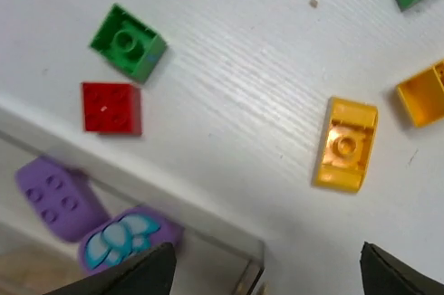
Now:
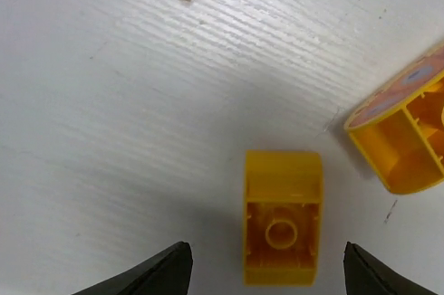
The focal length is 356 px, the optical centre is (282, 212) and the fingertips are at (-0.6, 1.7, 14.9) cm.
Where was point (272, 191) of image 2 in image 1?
[346, 116]
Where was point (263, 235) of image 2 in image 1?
[336, 145]
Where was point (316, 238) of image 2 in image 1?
[368, 153]
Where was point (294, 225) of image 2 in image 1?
[356, 141]
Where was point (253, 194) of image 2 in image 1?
[335, 115]
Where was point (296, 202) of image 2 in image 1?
[360, 124]
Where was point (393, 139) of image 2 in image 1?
[423, 92]
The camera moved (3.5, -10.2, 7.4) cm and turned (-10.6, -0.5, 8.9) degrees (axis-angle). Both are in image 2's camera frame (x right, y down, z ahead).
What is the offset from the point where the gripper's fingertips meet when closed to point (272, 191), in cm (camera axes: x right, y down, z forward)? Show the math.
In image 1: (346, 116)
Lens distortion: small
With the camera's turn undone = (346, 116) rotated by (10.6, 0.5, -8.9) degrees = (332, 31)
Disparity in y = 31 - 191 = -160 px
Pixels from centre = 31 - 212 = -181 px
Depth = (focal length * move down - pixels from centre * move ahead) / disparity = (356 * (-10.2) - (-181) * 7.4) / (-160) = (-3631.2 - (-1339.4)) / (-160) = -2291.8 / (-160) = 14.3 cm
Right of the camera = (x - centre x) * depth / focal length = (272 - 282) * 14.3 / 356 = -0.4 cm
Down from the camera = (y - centre y) * depth / focal length = (191 - 212) * 14.3 / 356 = -0.8 cm
Offset = (right, down, depth) - fingertips = (-0.4, -0.8, 14.3) - (-0.6, 1.7, 14.9) = (0.2, -2.5, -0.6) cm
Between the fingers? no
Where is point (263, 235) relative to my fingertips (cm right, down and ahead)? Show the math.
In image 1: (336, 145)
Lens distortion: small
With the camera's turn undone = (336, 145) rotated by (10.6, 0.5, -8.9) degrees = (325, 65)
Disparity in y = 65 - 235 = -170 px
Pixels from centre = 65 - 212 = -147 px
Depth = (focal length * move down - pixels from centre * move ahead) / disparity = (356 * (-10.2) - (-147) * 7.4) / (-170) = (-3631.2 - (-1087.8)) / (-170) = -2543.4 / (-170) = 15.0 cm
Right of the camera = (x - centre x) * depth / focal length = (263 - 282) * 15.0 / 356 = -0.8 cm
Down from the camera = (y - centre y) * depth / focal length = (235 - 212) * 15.0 / 356 = 1.0 cm
Offset = (right, down, depth) - fingertips = (-0.8, 1.0, 15.0) - (-0.6, 1.7, 14.9) = (-0.2, -0.7, 0.1) cm
Between the fingers? maybe
